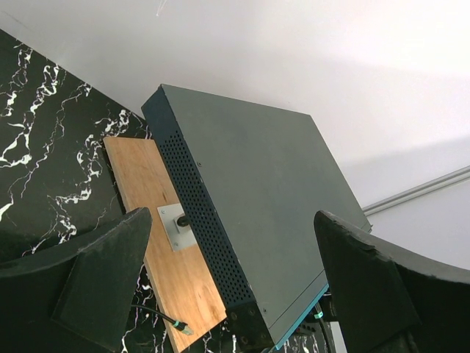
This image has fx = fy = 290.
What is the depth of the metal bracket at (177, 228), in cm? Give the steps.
True size ≈ 10.0 cm
Endpoints: (168, 205), (185, 248)
Size in pixels = √((185 - 168)² + (248 - 205)²) = 46 px
Depth = focal length × true size / size in pixels = 290 × 10.0 / 46 = 63.0 cm
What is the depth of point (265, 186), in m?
0.370
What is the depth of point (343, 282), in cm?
11.2
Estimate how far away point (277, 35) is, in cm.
56.0
